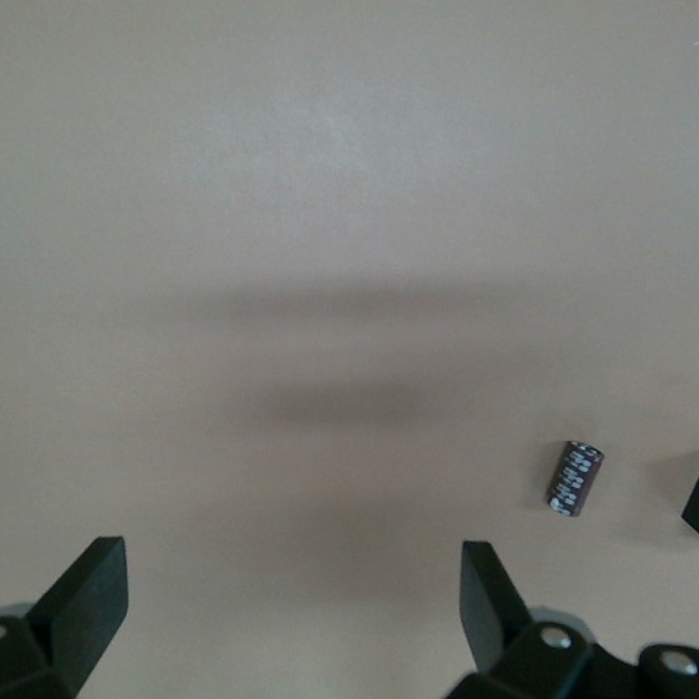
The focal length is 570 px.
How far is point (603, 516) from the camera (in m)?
0.53
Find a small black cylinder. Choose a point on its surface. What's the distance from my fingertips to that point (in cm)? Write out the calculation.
Where the fingertips would meet: at (299, 555), depth ~ 16.4 cm
Small black cylinder: at (574, 477), depth ~ 49.8 cm
Ahead = object depth - fingertip depth = 49.8 - 16.4 = 33.4 cm
Right of the fingertips ~ 21.9 cm
Down from the fingertips ~ 5.4 cm
Total distance = sqrt(ahead**2 + right**2 + down**2) = sqrt(33.4**2 + 21.9**2 + 5.4**2) = 40.3 cm
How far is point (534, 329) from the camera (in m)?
0.49
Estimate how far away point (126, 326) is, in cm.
49.5
